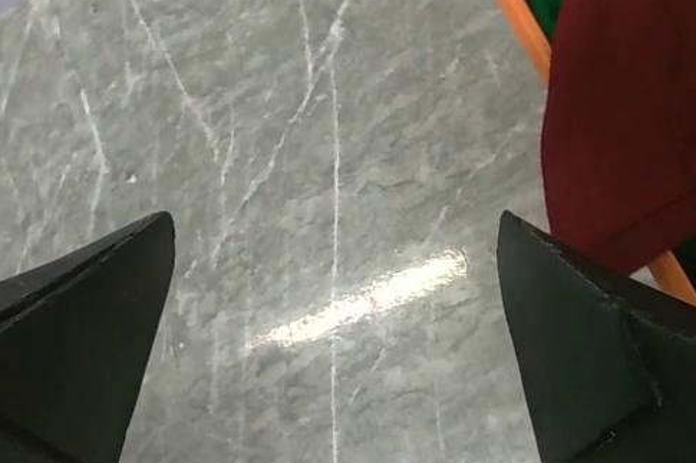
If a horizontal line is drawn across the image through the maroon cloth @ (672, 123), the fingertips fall below it.
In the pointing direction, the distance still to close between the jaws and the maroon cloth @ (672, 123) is 1.9in.
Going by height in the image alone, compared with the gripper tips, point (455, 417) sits lower.
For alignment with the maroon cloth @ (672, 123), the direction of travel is right.
